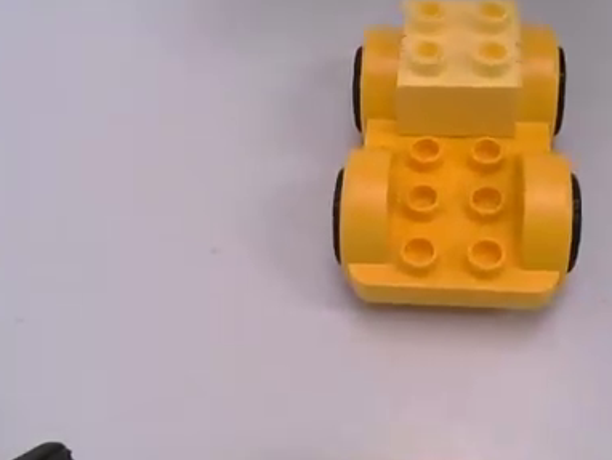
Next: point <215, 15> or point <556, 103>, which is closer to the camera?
point <556, 103>
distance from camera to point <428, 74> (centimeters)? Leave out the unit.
16.0
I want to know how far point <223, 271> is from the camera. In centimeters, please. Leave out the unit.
18.4
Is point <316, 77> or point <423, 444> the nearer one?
point <423, 444>
